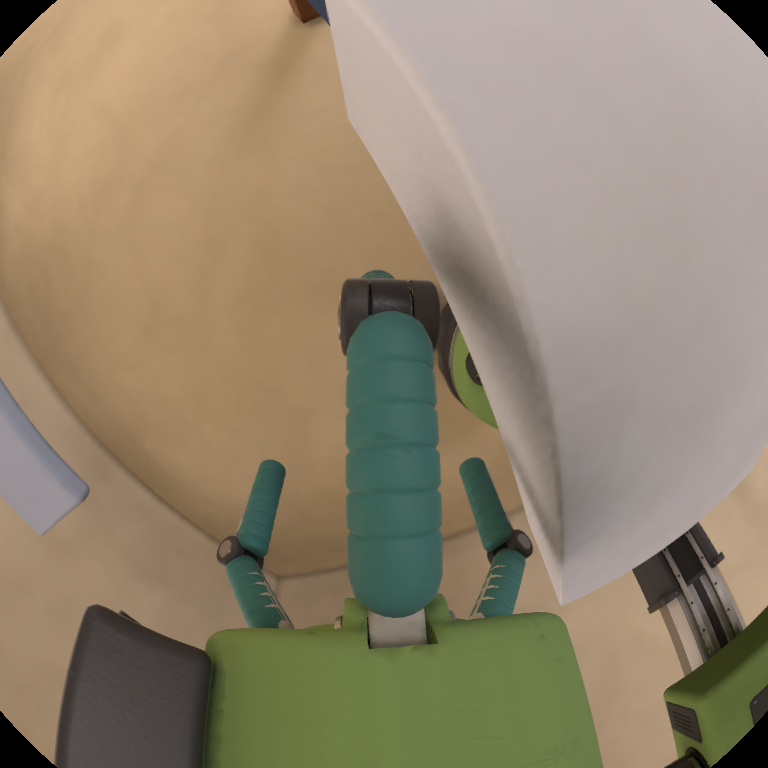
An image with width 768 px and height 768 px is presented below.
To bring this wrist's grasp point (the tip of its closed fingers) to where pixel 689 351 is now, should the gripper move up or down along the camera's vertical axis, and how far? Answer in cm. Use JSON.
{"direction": "up", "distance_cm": 2.3}

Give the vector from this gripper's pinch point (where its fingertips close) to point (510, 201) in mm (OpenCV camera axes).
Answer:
(19, -37, -102)

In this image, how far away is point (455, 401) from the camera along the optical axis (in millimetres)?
1079

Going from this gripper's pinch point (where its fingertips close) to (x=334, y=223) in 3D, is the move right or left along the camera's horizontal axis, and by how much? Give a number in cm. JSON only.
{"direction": "left", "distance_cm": 13.0}

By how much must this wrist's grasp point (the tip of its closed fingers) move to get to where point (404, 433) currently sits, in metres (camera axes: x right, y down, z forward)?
(0.007, -0.010, -0.091)

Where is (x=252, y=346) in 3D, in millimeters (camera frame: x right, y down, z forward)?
(-426, -121, 917)

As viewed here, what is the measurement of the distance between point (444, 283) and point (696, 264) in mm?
75

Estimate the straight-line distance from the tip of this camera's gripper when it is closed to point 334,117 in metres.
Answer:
0.852

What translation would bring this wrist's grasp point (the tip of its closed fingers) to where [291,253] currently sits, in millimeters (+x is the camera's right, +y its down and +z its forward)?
(-256, -383, 644)

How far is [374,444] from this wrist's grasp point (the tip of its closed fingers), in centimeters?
9.2

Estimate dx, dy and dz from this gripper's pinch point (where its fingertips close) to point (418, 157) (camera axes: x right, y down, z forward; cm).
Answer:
(1.0, -5.2, -9.2)

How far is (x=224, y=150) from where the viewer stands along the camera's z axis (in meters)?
0.585

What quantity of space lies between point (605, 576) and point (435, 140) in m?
0.213

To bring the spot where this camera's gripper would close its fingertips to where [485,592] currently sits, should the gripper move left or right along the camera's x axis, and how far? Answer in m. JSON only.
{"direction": "right", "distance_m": 0.039}

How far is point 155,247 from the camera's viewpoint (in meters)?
0.702

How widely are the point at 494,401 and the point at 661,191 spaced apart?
98mm

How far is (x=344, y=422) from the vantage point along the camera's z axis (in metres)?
1.101

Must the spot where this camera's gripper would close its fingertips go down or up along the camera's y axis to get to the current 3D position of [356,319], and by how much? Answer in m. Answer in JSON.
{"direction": "up", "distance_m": 0.027}

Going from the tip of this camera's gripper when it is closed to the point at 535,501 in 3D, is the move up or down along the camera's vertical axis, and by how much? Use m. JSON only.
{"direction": "down", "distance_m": 0.032}

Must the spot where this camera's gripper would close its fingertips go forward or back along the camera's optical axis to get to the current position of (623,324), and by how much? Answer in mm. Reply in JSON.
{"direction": "back", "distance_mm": 93}
